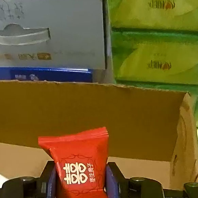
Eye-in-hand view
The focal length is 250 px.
1. Which is farther out, the small red candy packet at <78, 174> or the spot at pixel <52, 114>?
The spot at pixel <52, 114>
2. What is the Euclidean distance between the small red candy packet at <78, 174> and the spot at pixel <46, 126>?
8.6 inches
3. What's the depth to the spot at pixel <127, 167>?
13.5 inches
4. Tell me how far it is between the spot at pixel <171, 172> and the spot at pixel <112, 40>.
7.7 inches
